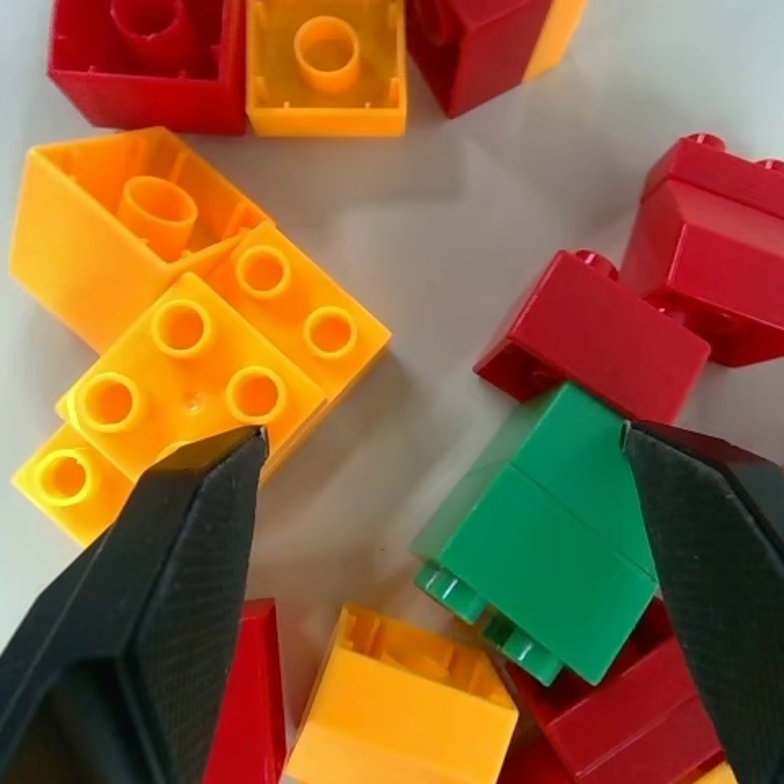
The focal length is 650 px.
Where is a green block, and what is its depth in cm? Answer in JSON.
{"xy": [503, 547], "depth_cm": 10.3}
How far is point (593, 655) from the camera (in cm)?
10.1
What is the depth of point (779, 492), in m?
0.072
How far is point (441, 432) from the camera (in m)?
0.128
